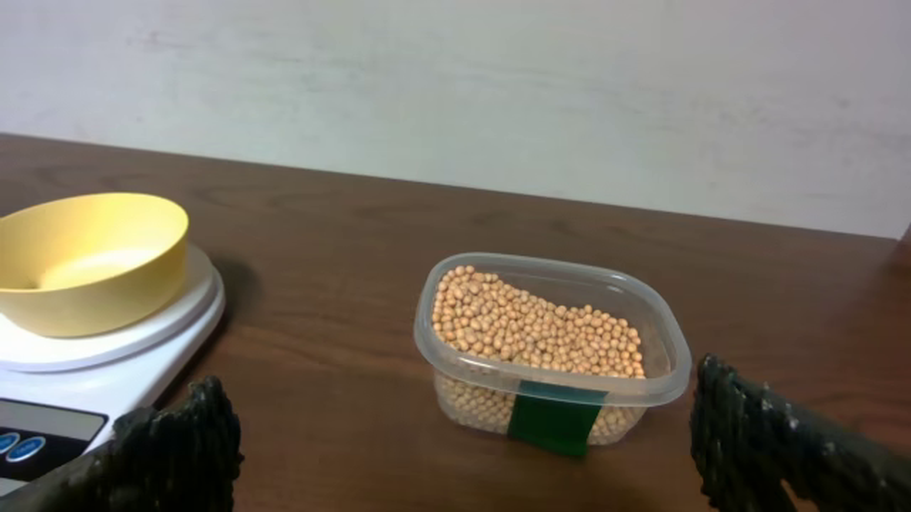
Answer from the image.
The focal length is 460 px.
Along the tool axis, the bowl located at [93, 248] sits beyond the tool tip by 23.1 cm.
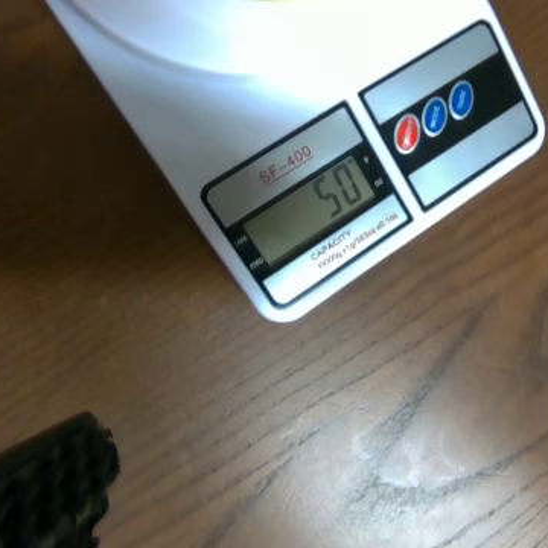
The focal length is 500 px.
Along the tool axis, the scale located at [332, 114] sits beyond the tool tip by 12.5 cm.
